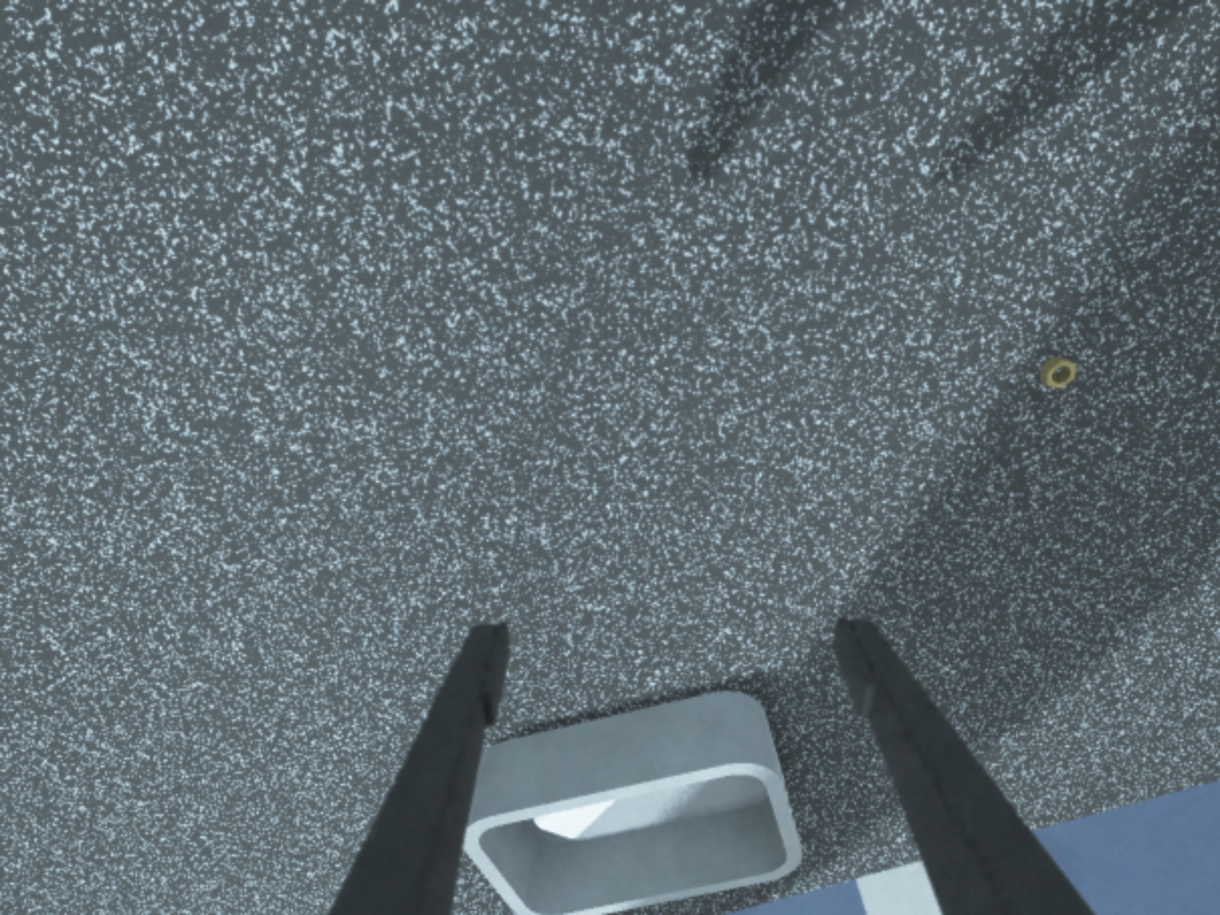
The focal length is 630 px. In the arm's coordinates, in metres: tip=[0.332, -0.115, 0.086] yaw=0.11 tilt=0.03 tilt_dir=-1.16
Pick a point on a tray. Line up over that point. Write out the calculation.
Tray: pixel (643, 829)
Spot straight below the gripper: (643, 378)
Error right in the picture ≈ 0.004 m
Error up in the picture ≈ -0.273 m
Picture right, in the arm's axes = (cos(yaw), sin(yaw)) = (cos(0.11), sin(0.11)) = (0.994, 0.110)
Picture up, in the arm's axes = (-sin(yaw), cos(yaw)) = (-0.110, 0.994)
Move = error right × picture right + error up × picture up = 0.004 × (0.994, 0.110) + (-0.273) × (-0.110, 0.994) = (0.034, -0.271) m
Target = tip + move = (0.332, -0.115) + (0.034, -0.271) = (0.366, -0.386) m
Distance to move = √(0.034² + (-0.271)²) = 0.273 m
Lined up before the move (within 0.02 m)? 0.273 ≥ 0.02, so no
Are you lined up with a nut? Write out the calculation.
Nut: pixel (1061, 376)
Spot straight below the gripper: (643, 378)
Error right in the picture ≈ 0.152 m
Error up in the picture ≈ 0.001 m
Picture right, in the arm's axes = (cos(yaw), sin(yaw)) = (cos(0.11), sin(0.11)) = (0.994, 0.110)
Picture up, in the arm's axes = (-sin(yaw), cos(yaw)) = (-0.110, 0.994)
Move = error right × picture right + error up × picture up = 0.152 × (0.994, 0.110) + 0.001 × (-0.110, 0.994) = (0.151, 0.018) m
Target = tip + move = (0.332, -0.115) + (0.151, 0.018) = (0.483, -0.097) m
Distance to move = √(0.151² + 0.018²) = 0.152 m
Lined up (within 0.02 m)? 0.152 ≥ 0.02, so no
